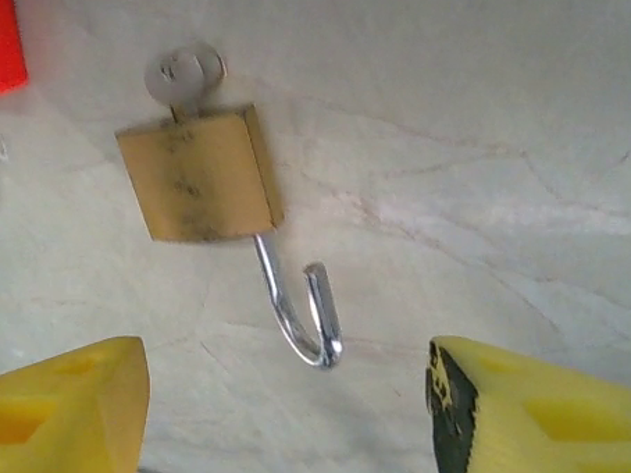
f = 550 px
Input: Moving the brass padlock at pixel (196, 174) away from the photo's centre by pushing: which side is the pusher on, right or left?
Output: Right
Input: Turn the image a quarter turn counterclockwise. Which of the brass padlock at pixel (196, 174) or the shackle at pixel (298, 310) would then be further left?
Output: The brass padlock
